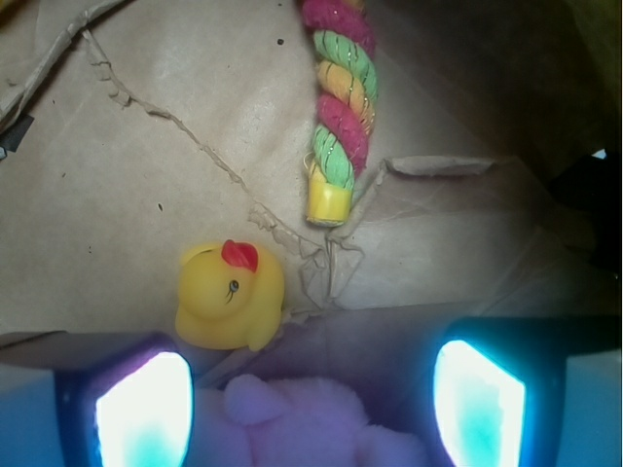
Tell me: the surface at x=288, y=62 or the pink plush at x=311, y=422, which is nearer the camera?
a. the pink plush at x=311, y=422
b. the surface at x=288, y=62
a.
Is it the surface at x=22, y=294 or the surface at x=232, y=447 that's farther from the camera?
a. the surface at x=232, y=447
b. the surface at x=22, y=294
b.
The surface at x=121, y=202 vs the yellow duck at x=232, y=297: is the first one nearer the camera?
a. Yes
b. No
b.
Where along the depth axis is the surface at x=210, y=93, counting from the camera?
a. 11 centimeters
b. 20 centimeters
a.
